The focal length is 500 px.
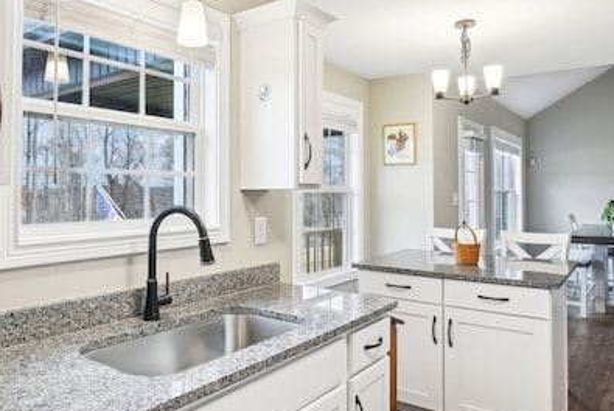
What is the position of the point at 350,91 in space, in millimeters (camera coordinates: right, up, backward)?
(376, 1036, -4600)

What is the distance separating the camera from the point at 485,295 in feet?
8.83

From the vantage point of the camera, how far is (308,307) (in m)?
1.86

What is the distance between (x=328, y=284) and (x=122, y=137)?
2600 millimetres

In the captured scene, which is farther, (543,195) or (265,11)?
(543,195)

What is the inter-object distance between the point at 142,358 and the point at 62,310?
291mm

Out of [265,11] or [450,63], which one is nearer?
[265,11]

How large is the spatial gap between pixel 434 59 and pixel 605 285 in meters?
3.25

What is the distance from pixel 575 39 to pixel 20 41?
373 centimetres

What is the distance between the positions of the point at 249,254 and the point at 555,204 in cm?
746

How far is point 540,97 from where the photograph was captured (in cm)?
774

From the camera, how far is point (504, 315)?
104 inches

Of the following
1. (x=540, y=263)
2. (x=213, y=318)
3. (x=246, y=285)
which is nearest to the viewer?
(x=213, y=318)

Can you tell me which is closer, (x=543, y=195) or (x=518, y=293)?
(x=518, y=293)

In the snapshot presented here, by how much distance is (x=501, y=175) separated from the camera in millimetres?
7564

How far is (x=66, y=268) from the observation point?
5.01ft

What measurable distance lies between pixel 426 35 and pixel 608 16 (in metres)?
1.06

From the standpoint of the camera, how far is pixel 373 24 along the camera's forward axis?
3.31 meters

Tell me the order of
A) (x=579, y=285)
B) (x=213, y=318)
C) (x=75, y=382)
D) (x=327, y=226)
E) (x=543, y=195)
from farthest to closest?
(x=543, y=195) > (x=579, y=285) > (x=327, y=226) > (x=213, y=318) > (x=75, y=382)

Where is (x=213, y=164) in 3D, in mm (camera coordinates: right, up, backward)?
(-405, 178, -2121)

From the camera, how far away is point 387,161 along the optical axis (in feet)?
16.1

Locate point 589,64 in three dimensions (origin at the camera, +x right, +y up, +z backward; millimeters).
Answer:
(2368, 1199, -4557)

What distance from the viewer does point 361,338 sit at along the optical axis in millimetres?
1814
